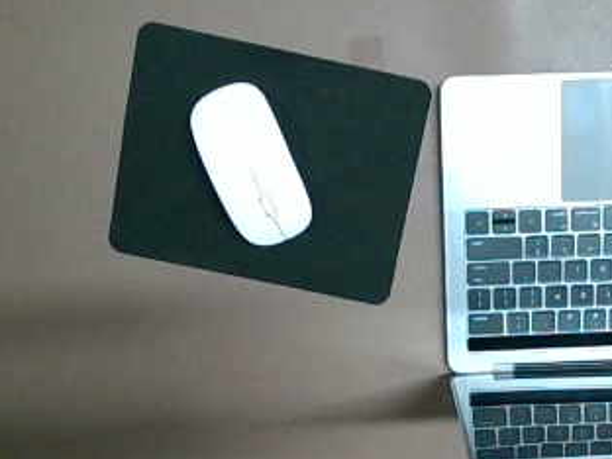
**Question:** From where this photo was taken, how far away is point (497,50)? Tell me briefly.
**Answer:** Estimated at 531 millimetres.

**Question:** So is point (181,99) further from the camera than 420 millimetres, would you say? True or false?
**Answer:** True

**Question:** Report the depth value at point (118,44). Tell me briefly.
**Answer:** 563 millimetres or so.

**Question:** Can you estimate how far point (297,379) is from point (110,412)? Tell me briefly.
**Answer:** approx 143 millimetres

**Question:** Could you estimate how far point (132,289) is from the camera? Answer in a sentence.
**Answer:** Its depth is about 575 millimetres.

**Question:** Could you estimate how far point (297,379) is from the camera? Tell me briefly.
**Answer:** Approximately 565 millimetres.

